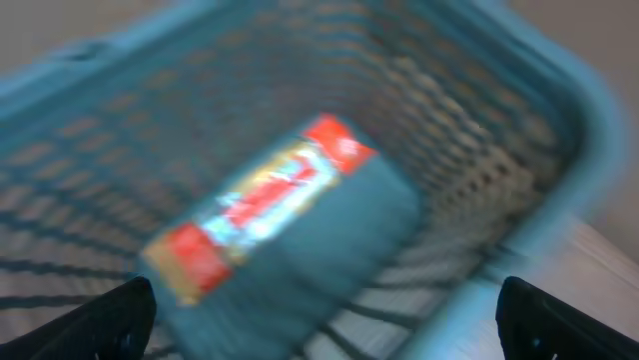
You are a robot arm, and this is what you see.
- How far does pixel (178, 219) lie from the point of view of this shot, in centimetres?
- The camera is 42.2 cm from pixel (178, 219).
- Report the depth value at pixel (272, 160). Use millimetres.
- About 450 mm.
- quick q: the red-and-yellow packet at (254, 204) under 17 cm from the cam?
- No.
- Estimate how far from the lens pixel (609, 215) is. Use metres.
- It's about 0.452 m away.
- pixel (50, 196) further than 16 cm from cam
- Yes.
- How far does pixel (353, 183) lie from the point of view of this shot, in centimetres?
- Somewhere near 46.2 cm.
